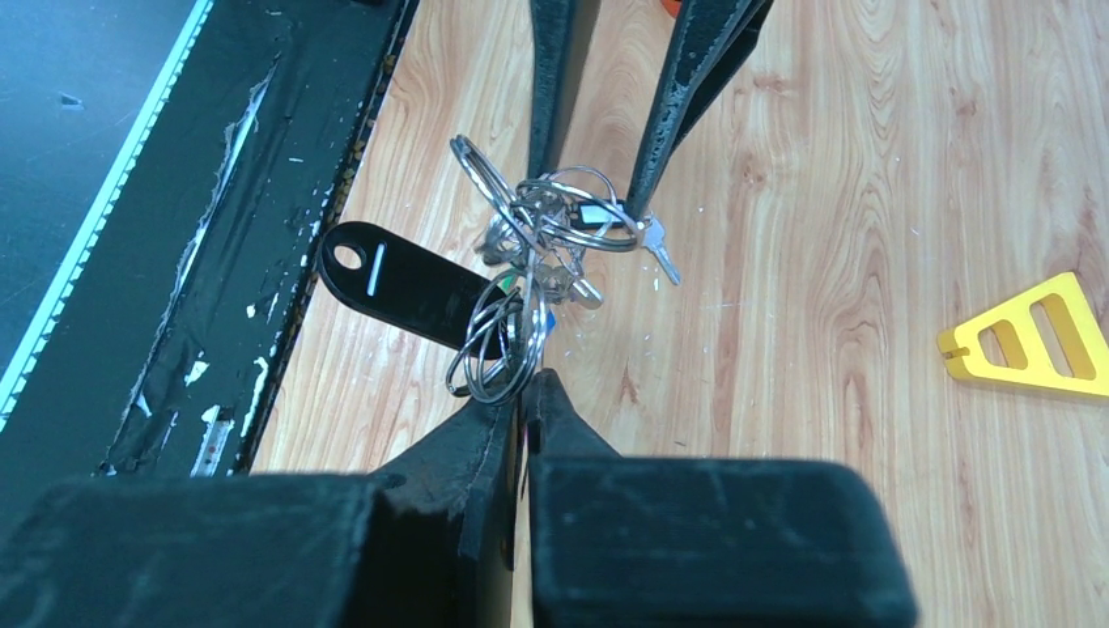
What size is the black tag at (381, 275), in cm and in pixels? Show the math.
Physical size ≈ 3.4 cm
Edge pixels: (319, 247), (470, 315)
Apparent size = √((470 - 319)² + (315 - 247)²) = 166 px
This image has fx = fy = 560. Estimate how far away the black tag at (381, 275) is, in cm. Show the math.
Distance from the camera = focal length · physical size / apparent size = 560 · 3.4 / 166 = 11.5 cm
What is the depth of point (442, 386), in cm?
33.7
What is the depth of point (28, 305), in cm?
31.2
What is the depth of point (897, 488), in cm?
36.4
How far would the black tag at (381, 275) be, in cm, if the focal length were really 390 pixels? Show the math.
Distance from the camera = focal length · physical size / apparent size = 390 · 3.4 / 166 = 8.0 cm
